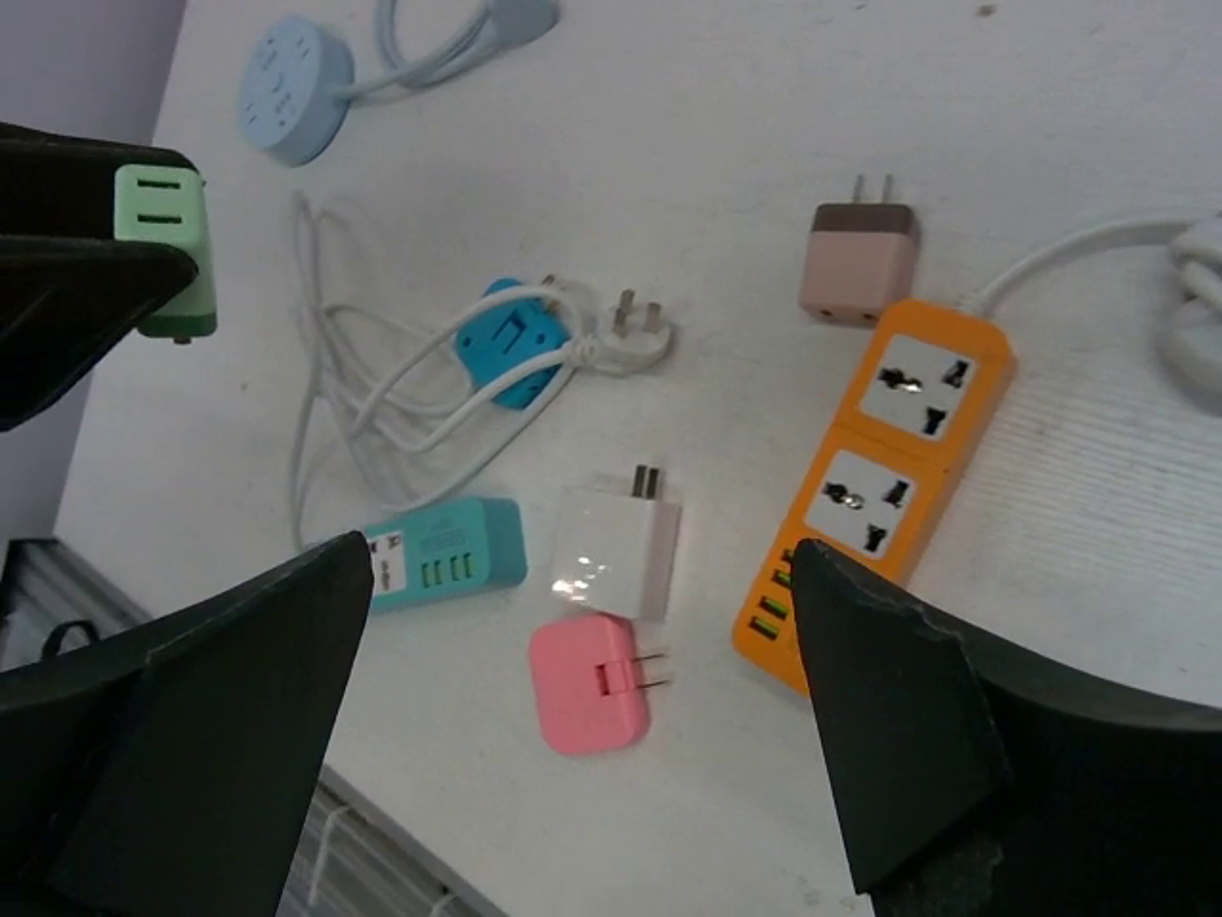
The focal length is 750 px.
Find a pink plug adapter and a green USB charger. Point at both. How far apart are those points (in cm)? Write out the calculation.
Pink plug adapter: pixel (587, 673), depth ≈ 36.7 cm
Green USB charger: pixel (451, 549), depth ≈ 40.3 cm
Difference across the image ≈ 9.4 cm
Depth difference = 40.3 - 36.7 = 3.6 cm
Distance = sqrt(difference across the image^2 + depth difference^2) = sqrt(9.4^2 + 3.6^2) = 10.1 cm
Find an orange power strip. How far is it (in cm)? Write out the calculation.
Pixel: (930, 381)
Edge pixels: (812, 466), (935, 527)
Span in the image = sqrt((935 - 812)^2 + (527 - 466)^2) = 137 px
True span ≈ 5.2 cm
Depth = focal length * true span / span in the image = 750 * 5.2 / 137 = 28.5 cm
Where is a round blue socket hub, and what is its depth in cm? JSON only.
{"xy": [291, 113], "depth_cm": 53.0}
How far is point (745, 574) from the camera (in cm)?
34.5
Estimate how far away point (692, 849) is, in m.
0.346
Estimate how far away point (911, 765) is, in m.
0.093
